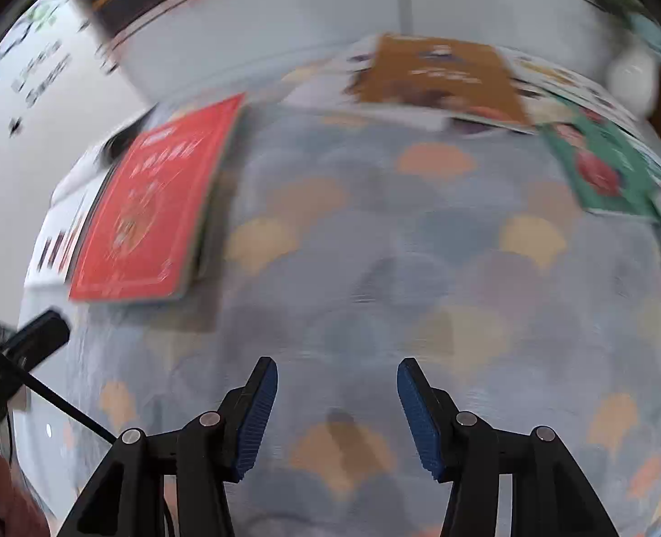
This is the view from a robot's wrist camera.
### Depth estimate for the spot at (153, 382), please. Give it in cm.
approximately 16.5 centimetres

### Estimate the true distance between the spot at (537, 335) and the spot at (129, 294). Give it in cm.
approximately 27.3 centimetres

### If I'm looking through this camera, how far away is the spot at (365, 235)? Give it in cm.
approximately 17.5 centimetres

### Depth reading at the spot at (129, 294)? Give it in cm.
approximately 16.7 centimetres

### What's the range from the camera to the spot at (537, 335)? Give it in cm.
approximately 12.8 centimetres

